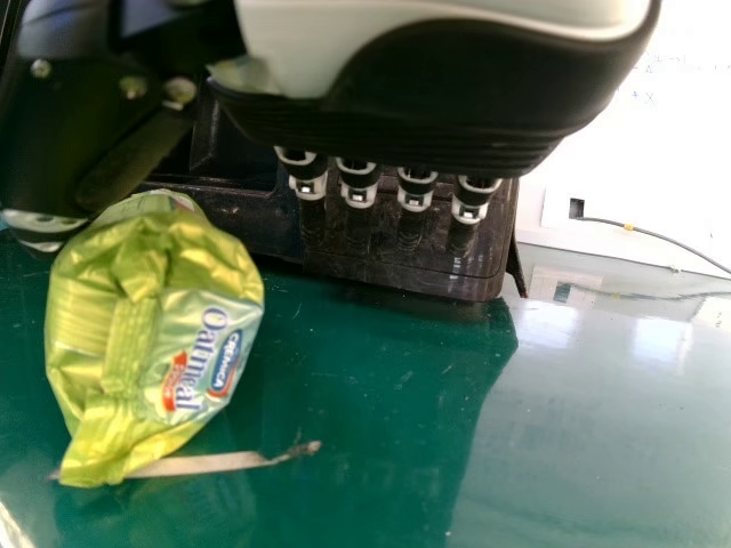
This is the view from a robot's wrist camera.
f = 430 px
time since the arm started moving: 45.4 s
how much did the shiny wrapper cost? can't tell from the photo
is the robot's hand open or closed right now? looks open
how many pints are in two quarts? four pints
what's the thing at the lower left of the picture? a shiny yellow-green food packet
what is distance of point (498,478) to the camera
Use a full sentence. Along the camera's viewing axis, point (498,478) is 9 cm out.
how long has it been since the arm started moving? it's been 45.4 seconds since the arm started moving.
